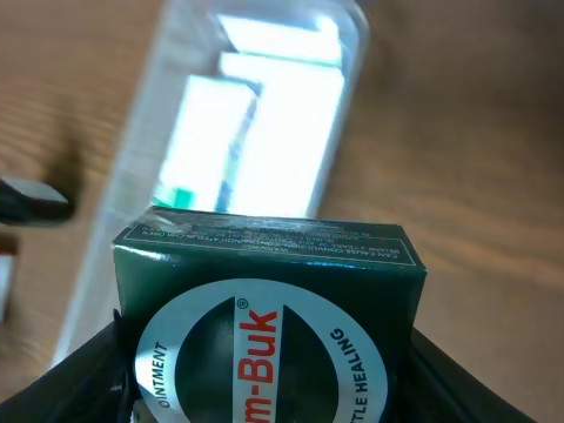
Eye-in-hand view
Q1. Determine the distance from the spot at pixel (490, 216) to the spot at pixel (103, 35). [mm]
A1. 386

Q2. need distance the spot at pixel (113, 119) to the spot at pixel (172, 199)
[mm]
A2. 141

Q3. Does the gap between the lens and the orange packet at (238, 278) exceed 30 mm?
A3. not in the image

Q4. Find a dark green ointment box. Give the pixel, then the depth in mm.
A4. (266, 317), 72 mm

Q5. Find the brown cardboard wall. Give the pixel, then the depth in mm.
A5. no brown cardboard wall in this image

